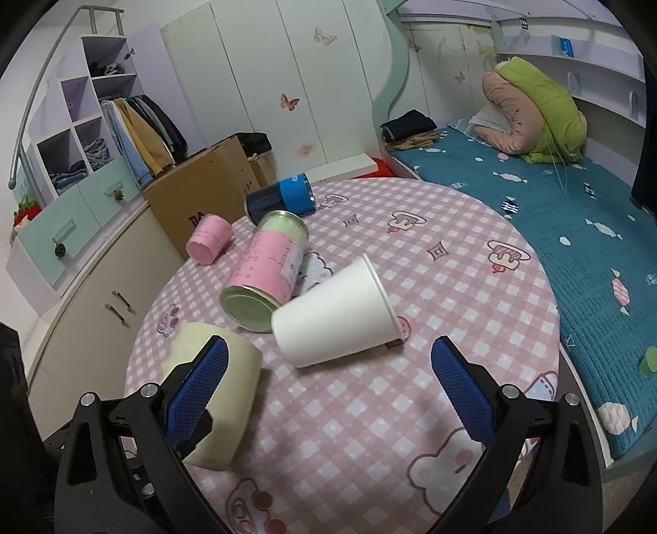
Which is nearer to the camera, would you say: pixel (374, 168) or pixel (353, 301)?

pixel (353, 301)

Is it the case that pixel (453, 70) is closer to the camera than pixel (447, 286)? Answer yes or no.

no

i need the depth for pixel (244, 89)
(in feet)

4.1 ft

